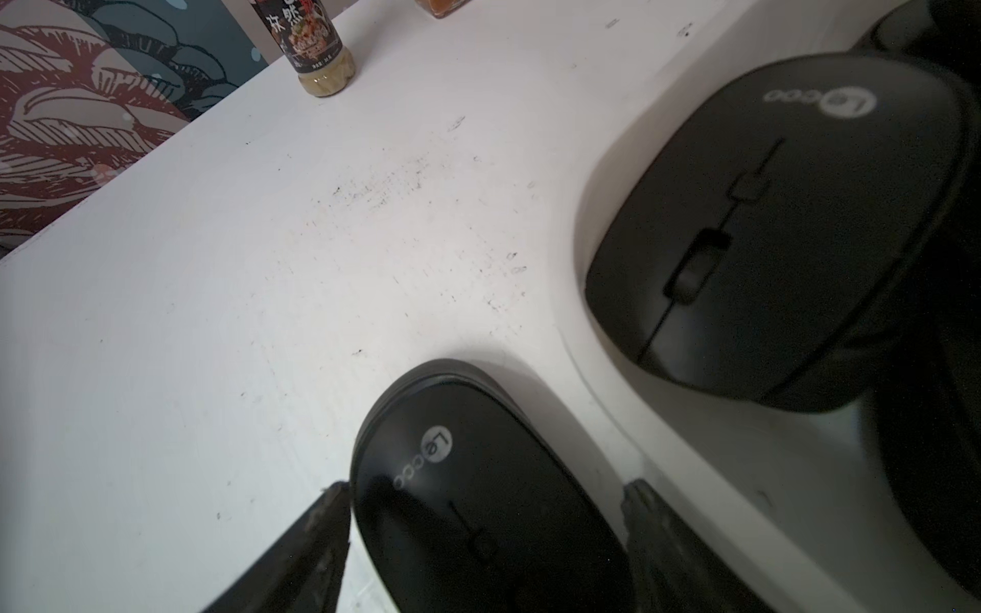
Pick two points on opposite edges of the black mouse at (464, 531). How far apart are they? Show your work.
Physical size ≈ 5.7 cm
Edge pixels: (383, 583), (565, 467)
Apparent size = √((565 - 383)² + (583 - 467)²) = 216 px
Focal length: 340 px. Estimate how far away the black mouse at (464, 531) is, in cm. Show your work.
Depth = focal length · physical size / apparent size = 340 · 5.7 / 216 = 9.0 cm
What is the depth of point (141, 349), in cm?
18.4
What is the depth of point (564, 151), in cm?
17.2
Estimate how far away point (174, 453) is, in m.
0.153
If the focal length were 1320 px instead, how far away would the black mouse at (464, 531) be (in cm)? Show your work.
Depth = focal length · physical size / apparent size = 1320 · 5.7 / 216 = 34.8 cm
